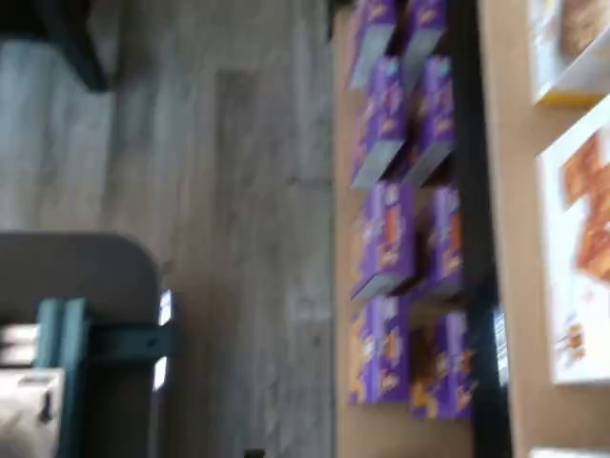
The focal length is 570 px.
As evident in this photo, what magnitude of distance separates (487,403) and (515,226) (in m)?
0.111

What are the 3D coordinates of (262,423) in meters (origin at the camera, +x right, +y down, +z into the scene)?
(-0.087, 0.315, 0.990)

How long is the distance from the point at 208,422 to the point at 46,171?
21.61 inches

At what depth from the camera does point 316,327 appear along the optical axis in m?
1.049

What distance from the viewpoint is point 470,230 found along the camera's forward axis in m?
0.398

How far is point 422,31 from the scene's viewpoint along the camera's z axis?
917 millimetres

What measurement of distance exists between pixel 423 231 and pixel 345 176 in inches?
8.65

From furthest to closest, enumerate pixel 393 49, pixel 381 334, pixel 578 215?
pixel 393 49 → pixel 381 334 → pixel 578 215

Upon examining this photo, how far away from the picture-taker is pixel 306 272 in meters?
1.076

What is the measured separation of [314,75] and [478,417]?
37.33 inches

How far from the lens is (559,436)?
321 millimetres

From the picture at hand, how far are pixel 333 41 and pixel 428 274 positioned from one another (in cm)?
57.1

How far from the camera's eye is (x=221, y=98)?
45.65 inches

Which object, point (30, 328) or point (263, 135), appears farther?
point (263, 135)

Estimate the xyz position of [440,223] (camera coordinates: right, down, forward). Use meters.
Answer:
(0.187, -0.023, 0.840)

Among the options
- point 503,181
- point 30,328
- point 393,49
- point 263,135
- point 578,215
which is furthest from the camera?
point 263,135

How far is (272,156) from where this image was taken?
1135mm

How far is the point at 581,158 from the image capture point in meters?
0.314

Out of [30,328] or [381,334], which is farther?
[381,334]

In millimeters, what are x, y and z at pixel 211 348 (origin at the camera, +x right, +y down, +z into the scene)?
(-180, 193, 1016)

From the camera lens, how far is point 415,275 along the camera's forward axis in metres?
0.934

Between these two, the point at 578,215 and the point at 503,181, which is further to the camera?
the point at 503,181

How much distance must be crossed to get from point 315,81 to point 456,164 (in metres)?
0.818
